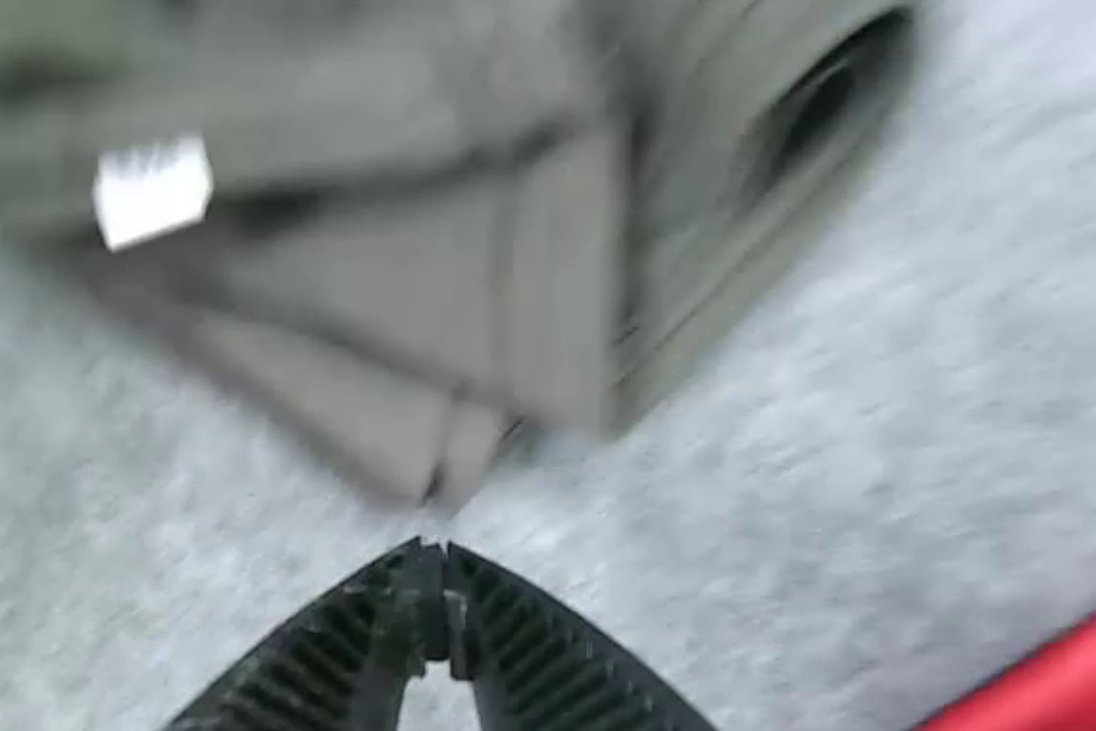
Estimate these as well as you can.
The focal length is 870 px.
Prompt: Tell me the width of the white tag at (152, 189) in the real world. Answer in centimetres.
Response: 2.2 centimeters

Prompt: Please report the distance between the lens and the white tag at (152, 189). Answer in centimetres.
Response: 16.9 centimeters

